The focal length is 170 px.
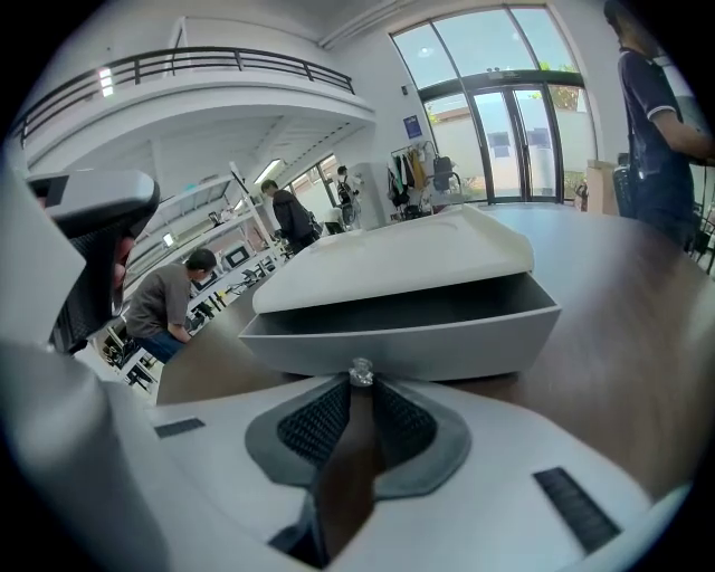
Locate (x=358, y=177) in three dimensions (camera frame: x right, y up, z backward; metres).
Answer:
(-0.046, 2.616, -3.600)

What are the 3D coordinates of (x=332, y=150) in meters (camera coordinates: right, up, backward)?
(-0.750, 3.689, -3.780)

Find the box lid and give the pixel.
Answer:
(392,267)

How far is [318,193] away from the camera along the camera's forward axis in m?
5.090

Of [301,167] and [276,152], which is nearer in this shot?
[276,152]

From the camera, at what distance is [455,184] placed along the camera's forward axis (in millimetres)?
3023

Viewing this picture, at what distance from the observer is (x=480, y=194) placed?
305.6 cm

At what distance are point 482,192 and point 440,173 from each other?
203.3cm

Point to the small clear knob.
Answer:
(360,374)

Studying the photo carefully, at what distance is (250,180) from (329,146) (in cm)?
227.2

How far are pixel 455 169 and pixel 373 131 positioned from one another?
6.782 ft

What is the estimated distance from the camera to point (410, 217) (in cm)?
384.7

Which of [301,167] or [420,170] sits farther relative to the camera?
[301,167]

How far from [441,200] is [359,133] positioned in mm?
2878

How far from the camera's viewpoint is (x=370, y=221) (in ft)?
13.745

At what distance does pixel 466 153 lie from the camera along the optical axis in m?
2.680

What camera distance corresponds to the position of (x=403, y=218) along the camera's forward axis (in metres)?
3.961

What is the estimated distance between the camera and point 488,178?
8.995ft

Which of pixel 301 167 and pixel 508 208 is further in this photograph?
pixel 301 167
